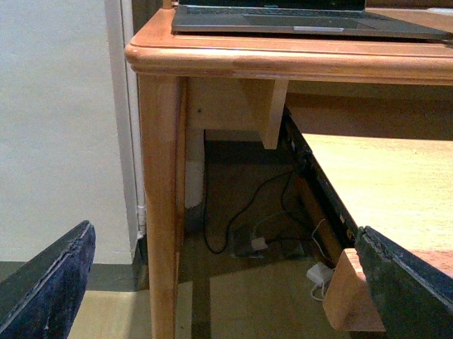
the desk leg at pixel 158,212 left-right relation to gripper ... left
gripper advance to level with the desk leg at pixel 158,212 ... 24.4 cm
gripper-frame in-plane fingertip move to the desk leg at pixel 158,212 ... 5.4 cm left / 18.0 cm down
